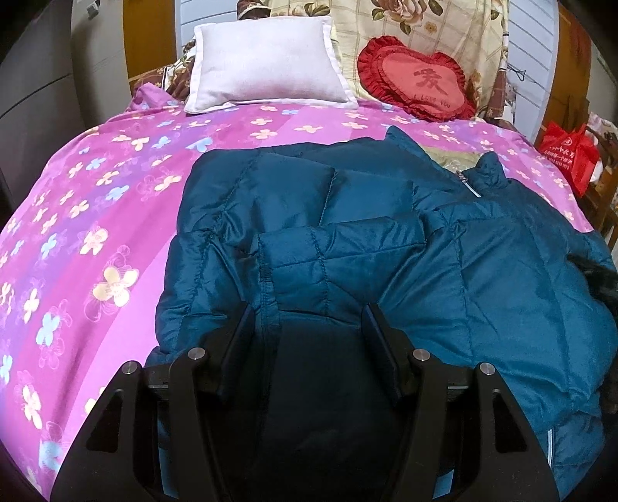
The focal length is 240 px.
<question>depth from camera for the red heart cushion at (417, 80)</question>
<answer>Looks like 57.5 cm.</answer>
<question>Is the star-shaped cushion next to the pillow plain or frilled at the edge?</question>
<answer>Frilled, but it's heart-shaped, not star-shaped.</answer>
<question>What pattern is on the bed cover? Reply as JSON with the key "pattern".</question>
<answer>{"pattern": "flowers"}</answer>
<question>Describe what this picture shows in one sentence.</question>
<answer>A black two-fingered gripper is at a puffy teal jacket lying on a bed with a pink flowered cover, with a white pillow and a red heart-shaped cushion behind it.</answer>
